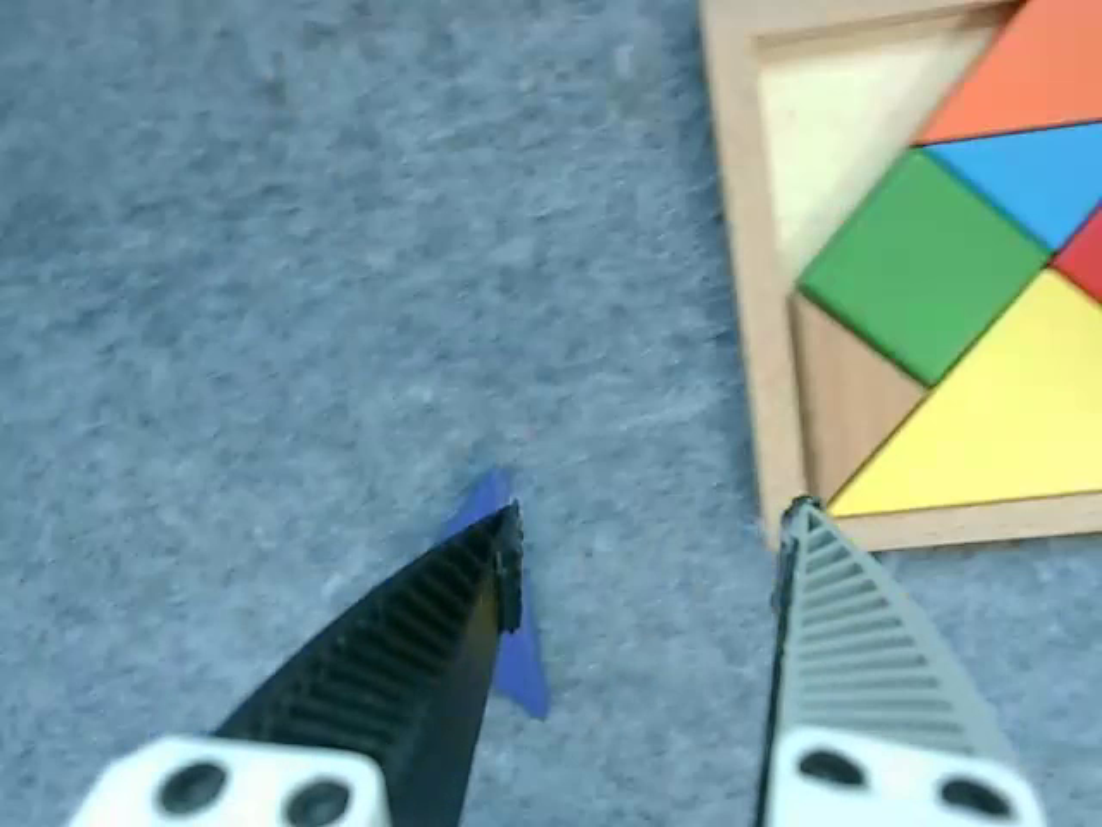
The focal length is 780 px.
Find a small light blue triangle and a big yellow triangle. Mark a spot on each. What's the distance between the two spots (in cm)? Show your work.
Small light blue triangle: at (1033, 173), depth ≈ 15.2 cm
Big yellow triangle: at (982, 416), depth ≈ 16.3 cm
Gap across the image ≈ 4.8 cm
Depth gap = 16.3 - 15.2 = 1.1 cm
Total distance = sqrt(gap across the image^2 + depth gap^2) = sqrt(4.8^2 + 1.1^2) = 4.9 cm
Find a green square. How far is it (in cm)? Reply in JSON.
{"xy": [904, 259], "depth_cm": 15.8}
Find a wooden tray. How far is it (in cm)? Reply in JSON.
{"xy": [756, 259], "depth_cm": 16.2}
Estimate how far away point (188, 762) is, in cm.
7.3
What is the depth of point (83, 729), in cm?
21.0
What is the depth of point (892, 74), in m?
0.158
